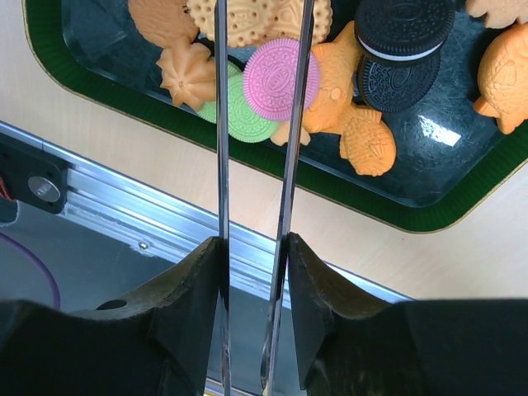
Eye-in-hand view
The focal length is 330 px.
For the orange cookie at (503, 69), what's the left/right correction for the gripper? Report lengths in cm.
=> 13.1 cm right
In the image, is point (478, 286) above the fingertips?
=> no
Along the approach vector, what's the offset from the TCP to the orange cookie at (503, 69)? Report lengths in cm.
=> 7.9 cm
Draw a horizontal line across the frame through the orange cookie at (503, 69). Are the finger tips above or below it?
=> below
